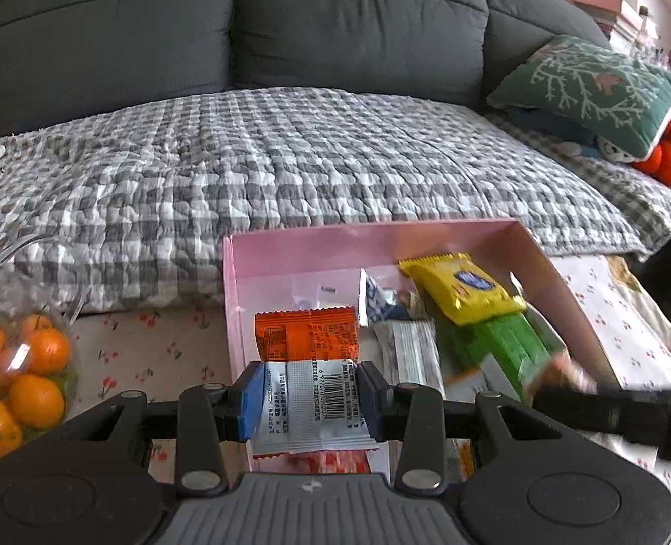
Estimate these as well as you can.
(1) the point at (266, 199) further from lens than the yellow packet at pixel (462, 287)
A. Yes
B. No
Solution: A
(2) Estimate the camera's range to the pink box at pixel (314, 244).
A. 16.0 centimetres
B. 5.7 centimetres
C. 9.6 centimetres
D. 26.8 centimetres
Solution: D
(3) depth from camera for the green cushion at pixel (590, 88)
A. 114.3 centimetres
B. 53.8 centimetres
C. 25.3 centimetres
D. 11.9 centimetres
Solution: B
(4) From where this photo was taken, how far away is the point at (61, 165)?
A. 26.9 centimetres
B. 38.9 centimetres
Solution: B
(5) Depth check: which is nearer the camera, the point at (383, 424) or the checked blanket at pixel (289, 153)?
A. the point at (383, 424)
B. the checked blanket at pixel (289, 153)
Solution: A
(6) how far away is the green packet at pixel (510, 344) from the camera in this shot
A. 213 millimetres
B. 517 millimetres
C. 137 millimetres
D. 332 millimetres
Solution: A
